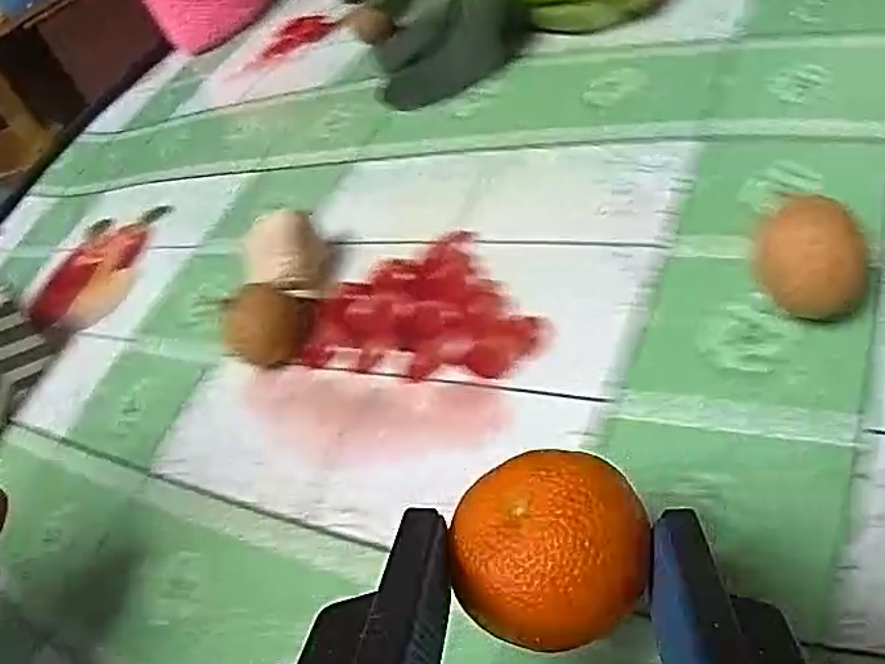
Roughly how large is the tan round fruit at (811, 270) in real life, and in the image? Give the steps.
Actual span ≈ 2.7 cm
Edges: (811, 194), (811, 320)
Span in the image = 320 - 194 = 126 px
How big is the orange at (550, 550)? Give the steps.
Actual span ≈ 2.9 cm
Edges: (550, 449), (550, 651)
Span in the image = 651 - 449 = 202 px
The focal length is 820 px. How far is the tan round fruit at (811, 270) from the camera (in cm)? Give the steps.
Distance = focal length × actual span / span in the image = 820 × 2.7 / 126 = 17.6 cm
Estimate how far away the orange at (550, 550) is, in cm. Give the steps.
Distance = focal length × actual span / span in the image = 820 × 2.9 / 202 = 11.8 cm
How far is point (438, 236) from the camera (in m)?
0.249
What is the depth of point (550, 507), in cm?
11.1
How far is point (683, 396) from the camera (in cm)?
17.7
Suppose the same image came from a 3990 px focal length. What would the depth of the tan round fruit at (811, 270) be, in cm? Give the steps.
Distance = focal length × actual span / span in the image = 3990 × 2.7 / 126 = 85.5 cm
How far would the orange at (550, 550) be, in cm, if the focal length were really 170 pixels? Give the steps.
Distance = focal length × actual span / span in the image = 170 × 2.9 / 202 = 2.4 cm
